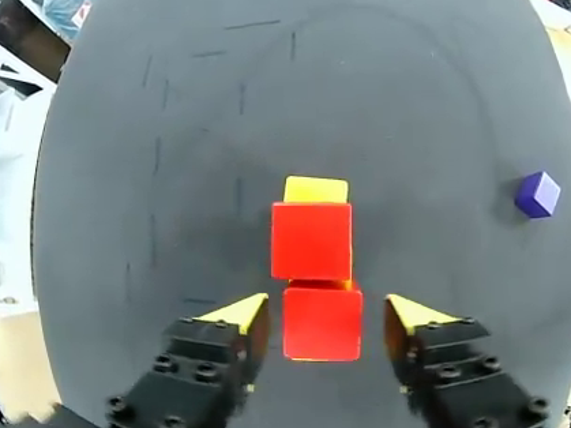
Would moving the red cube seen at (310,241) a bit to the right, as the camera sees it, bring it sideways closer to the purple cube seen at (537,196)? Yes.
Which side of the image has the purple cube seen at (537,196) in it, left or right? Right.
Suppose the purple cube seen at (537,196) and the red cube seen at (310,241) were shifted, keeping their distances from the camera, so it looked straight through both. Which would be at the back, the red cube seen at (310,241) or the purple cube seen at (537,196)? The purple cube.
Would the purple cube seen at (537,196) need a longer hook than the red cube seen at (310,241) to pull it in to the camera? Yes.
